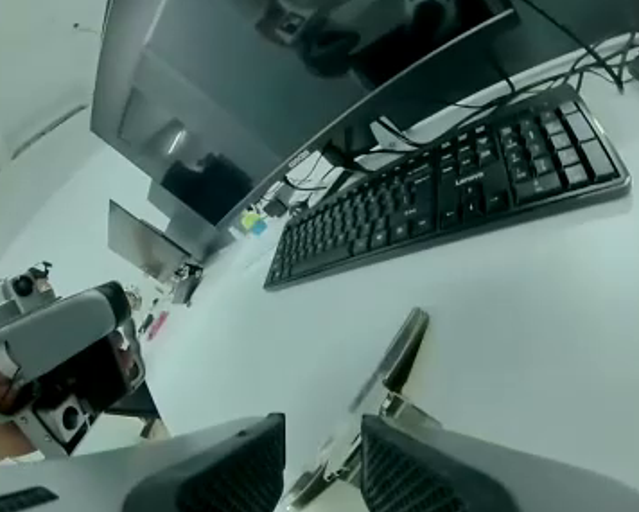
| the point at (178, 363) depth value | 0.60 m. |
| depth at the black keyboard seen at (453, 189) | 0.23 m. |
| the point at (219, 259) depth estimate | 1.02 m. |
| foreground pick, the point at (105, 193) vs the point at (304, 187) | The point at (304, 187). |
